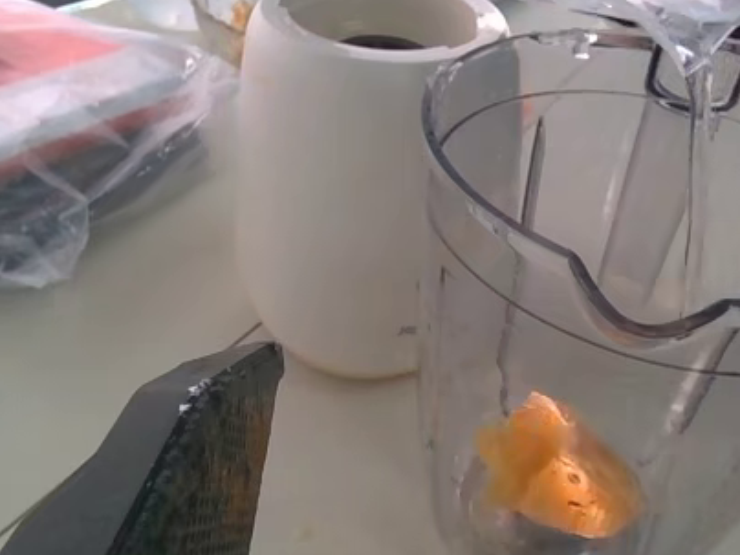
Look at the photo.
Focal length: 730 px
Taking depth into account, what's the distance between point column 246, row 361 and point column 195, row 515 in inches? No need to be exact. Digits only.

1

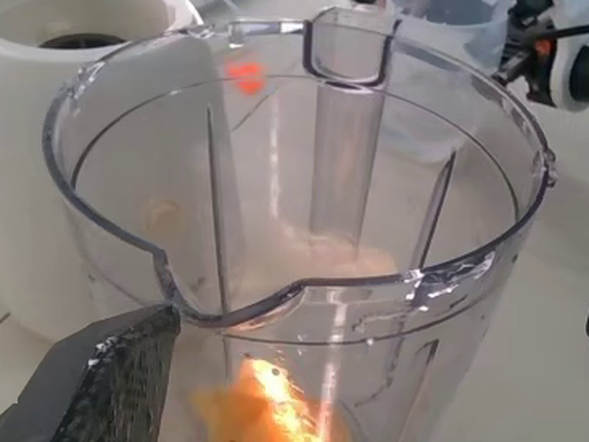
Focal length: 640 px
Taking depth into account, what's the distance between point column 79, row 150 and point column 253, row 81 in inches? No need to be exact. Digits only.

3

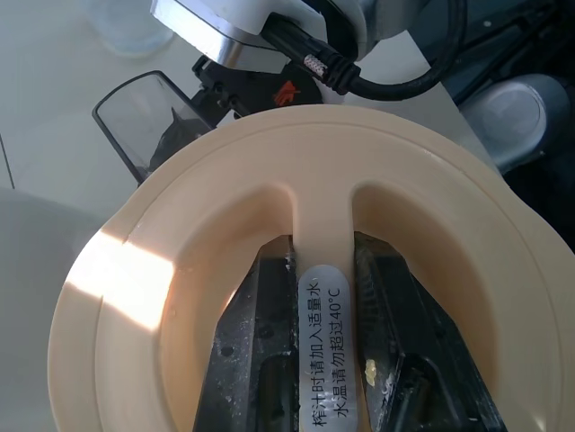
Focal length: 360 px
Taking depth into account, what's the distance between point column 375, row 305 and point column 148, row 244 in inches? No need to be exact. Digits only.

2

